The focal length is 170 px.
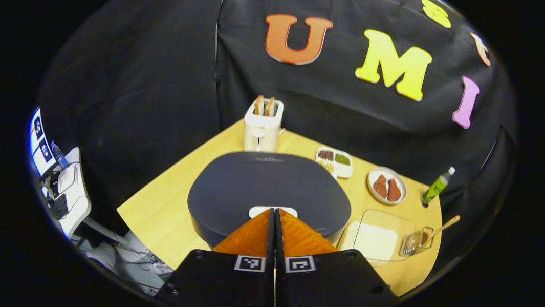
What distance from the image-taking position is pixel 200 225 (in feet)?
0.437

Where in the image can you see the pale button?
(259, 211)

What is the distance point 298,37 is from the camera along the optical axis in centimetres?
52.8

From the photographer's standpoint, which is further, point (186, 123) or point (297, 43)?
point (186, 123)

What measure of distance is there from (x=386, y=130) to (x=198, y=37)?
1051mm

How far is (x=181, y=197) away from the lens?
39.4 centimetres

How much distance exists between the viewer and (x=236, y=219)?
14.2cm

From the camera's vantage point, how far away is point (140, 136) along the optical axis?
63.9 cm

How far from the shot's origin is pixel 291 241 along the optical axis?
9.2 centimetres

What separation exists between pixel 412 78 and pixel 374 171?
48.4 centimetres

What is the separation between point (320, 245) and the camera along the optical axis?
8.3 centimetres

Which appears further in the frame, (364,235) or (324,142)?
(324,142)

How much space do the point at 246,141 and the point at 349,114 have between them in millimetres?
468

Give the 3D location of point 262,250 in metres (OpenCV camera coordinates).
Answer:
(-0.007, 0.065, 0.081)

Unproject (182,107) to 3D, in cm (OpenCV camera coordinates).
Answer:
(-49.2, -27.2, 76.2)

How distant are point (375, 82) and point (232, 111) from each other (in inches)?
30.92

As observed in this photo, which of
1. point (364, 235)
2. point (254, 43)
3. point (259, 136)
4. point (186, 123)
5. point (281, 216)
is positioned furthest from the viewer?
point (186, 123)

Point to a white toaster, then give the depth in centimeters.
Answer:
(262,129), 47.8 centimeters

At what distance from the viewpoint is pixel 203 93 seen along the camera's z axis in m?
0.802

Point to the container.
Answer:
[378, 240]

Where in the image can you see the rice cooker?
[266, 188]
